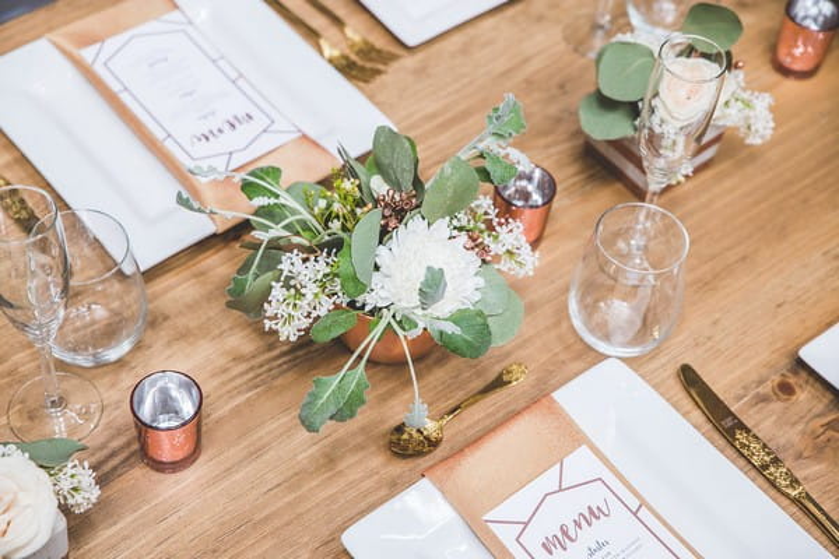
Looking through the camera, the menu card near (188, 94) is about 1.32m away.
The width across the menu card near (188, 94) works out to 0.09m.
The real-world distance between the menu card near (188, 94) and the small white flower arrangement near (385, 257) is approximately 0.34m.
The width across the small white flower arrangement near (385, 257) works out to 0.22m.
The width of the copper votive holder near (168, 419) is 0.05m.
